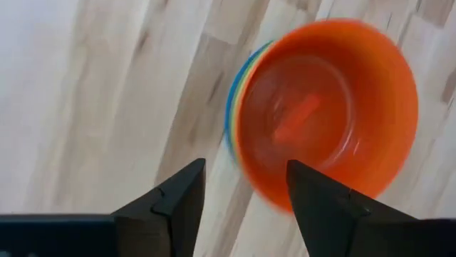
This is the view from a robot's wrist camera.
| end effector tip to the orange bowl at [328, 107] distance | 4.1in. |
